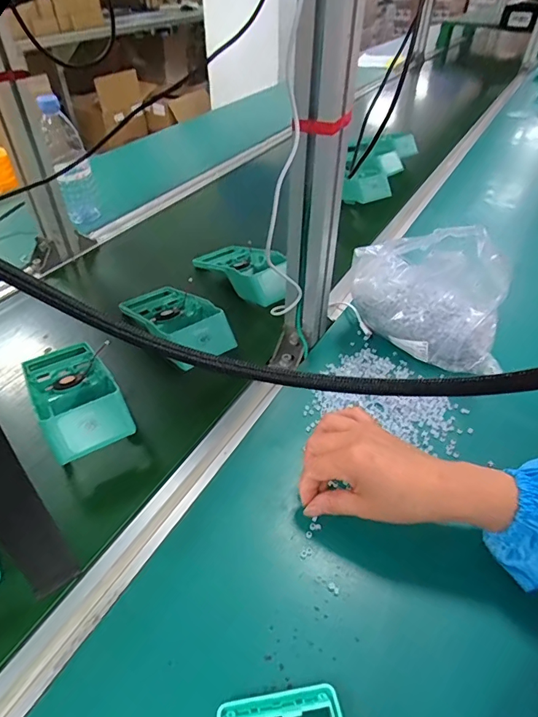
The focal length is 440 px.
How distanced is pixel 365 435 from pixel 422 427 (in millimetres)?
139

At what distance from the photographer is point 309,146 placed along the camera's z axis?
16.16 inches

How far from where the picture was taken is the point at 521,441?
0.46 meters

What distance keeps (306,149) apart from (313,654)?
419 mm

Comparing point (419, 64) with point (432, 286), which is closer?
point (432, 286)

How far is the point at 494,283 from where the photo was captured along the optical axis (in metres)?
0.49

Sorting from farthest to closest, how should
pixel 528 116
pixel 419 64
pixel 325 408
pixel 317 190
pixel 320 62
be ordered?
pixel 419 64 > pixel 528 116 > pixel 325 408 > pixel 317 190 > pixel 320 62

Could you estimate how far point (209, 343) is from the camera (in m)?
0.53

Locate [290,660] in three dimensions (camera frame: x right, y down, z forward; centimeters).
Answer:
(1.6, 21.9, 30.8)

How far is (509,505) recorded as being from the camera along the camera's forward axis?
0.33 meters

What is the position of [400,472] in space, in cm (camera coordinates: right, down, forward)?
(10.3, 9.0, 34.1)

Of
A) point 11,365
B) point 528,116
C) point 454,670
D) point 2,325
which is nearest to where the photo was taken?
point 454,670

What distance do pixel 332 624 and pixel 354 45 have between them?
45.5cm

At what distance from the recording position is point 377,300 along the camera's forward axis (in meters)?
0.54

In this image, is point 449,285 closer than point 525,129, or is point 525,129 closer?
point 449,285

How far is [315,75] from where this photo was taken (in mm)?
372

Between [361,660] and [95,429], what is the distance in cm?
30.9

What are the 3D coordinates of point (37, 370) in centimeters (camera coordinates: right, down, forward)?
(-27.3, 1.5, 52.2)

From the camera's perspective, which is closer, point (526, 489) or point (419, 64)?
point (526, 489)

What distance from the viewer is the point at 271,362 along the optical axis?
549 millimetres

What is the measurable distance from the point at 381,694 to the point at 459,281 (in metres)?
0.42

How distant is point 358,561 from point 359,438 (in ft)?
0.35

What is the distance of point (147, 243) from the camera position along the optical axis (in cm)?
90.9
